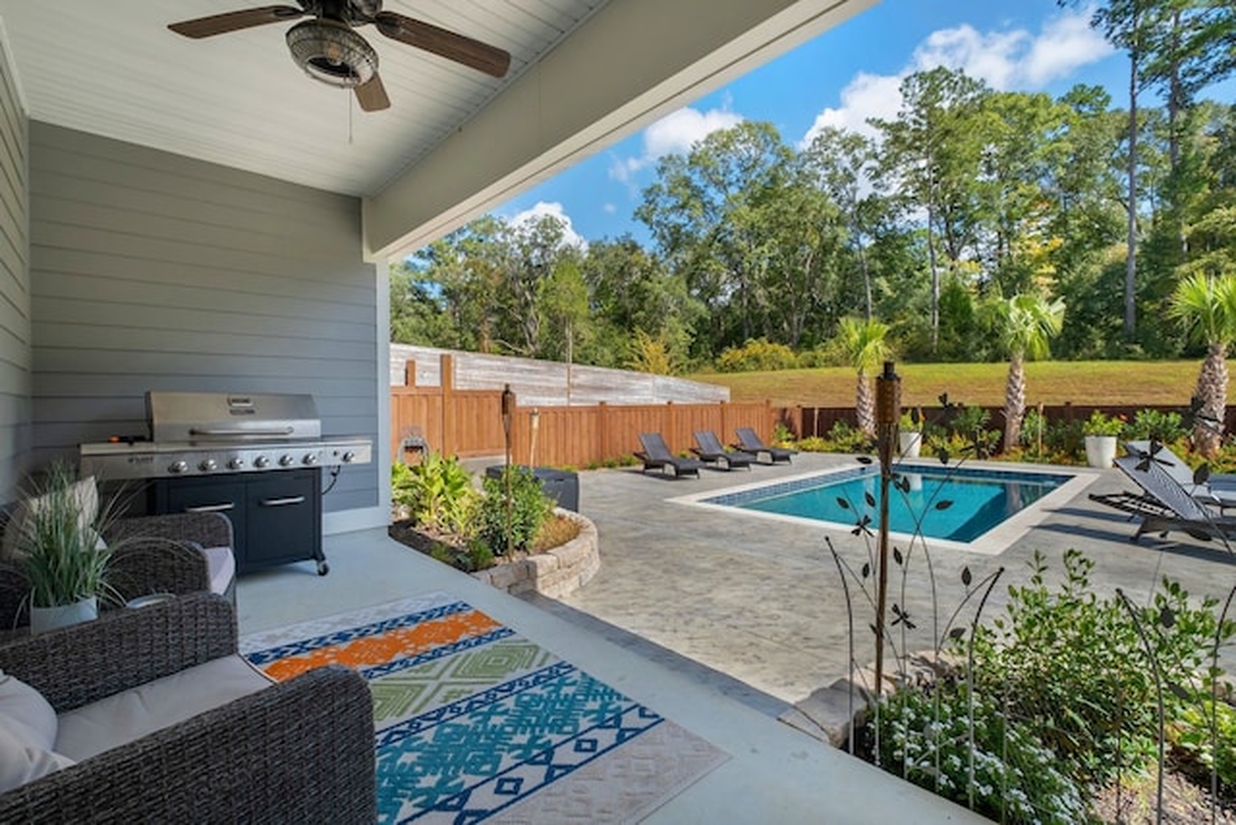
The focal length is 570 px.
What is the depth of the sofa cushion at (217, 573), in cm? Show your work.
Opposite edges: (217, 546), (224, 594)
Real span ≈ 20.6 cm
Span in the image = √((224 - 217)² + (594 - 546)²) = 49 px
Distance from the camera = focal length · real span / span in the image = 570 · 20.6 / 49 = 239.6 cm
